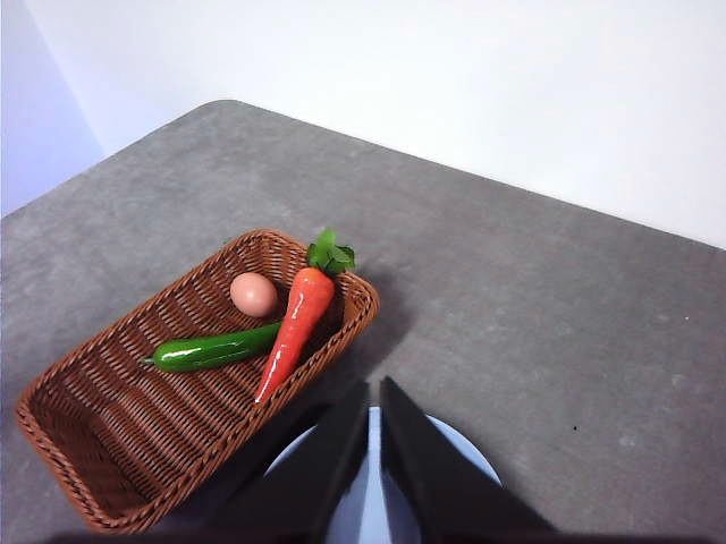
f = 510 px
The pinkish-tan egg — how wide is it in reality?
(A) 4.0 inches
(B) 2.0 inches
Answer: B
What is the distance between the green pepper at (205, 351) and the red-orange carrot at (311, 291), measured point to point?
(A) 4.5 inches
(B) 9.6 inches
(C) 20.7 inches
(D) 2.1 inches
Answer: A
